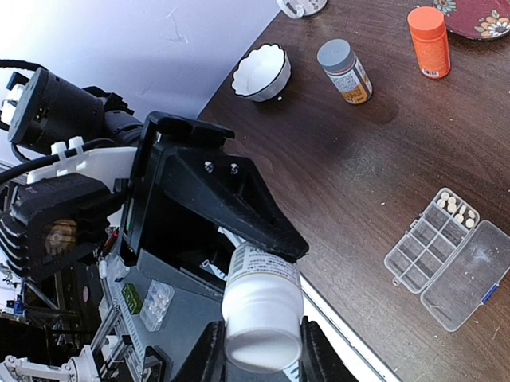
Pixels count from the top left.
(1) If the barcode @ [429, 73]'s image x-coordinate (increasing rightward) were mistakenly reported using the white bottle @ [263, 308]'s, would the value be too large or too small?
Solution: too small
(2) Where, left or right, would the barcode be in a left-right mirrored copy of the picture?
Solution: left
(3) Is `depth(the white bottle @ [263, 308]) - depth(the barcode)` negative or positive?
Solution: negative
(4) If a depth image from this camera shows near things brighter, would the barcode appear darker than the white bottle @ [263, 308]?
Solution: yes
(5) If this picture were rotated 90 degrees counterclockwise, which of the barcode or the white bottle @ [263, 308] would be further left?
Solution: the barcode
